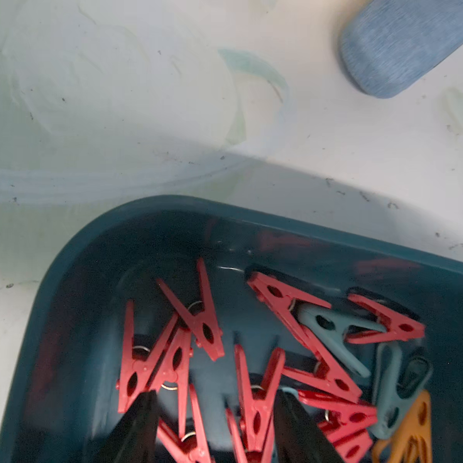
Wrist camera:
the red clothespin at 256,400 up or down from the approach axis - Down
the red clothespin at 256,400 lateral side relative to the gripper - Right
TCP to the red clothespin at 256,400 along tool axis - 0.04 meters
